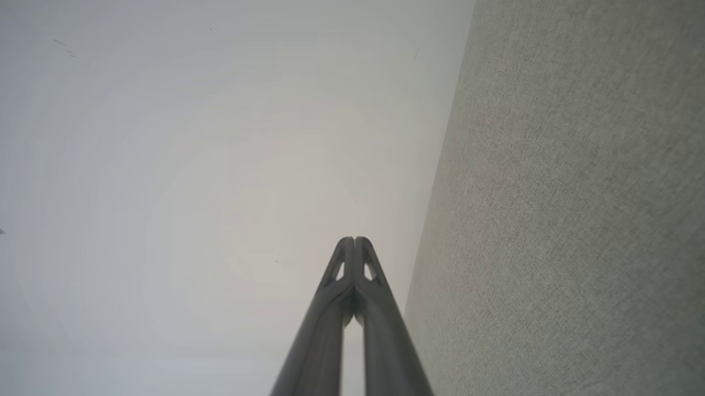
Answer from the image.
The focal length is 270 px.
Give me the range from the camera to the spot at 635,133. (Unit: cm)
11.2 cm
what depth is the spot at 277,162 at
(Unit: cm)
53.5 cm
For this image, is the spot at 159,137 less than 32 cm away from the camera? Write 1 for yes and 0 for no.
0
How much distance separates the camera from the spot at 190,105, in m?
0.469 m
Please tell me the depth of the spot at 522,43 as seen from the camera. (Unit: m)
0.188 m
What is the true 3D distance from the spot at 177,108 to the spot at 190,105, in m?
0.024 m
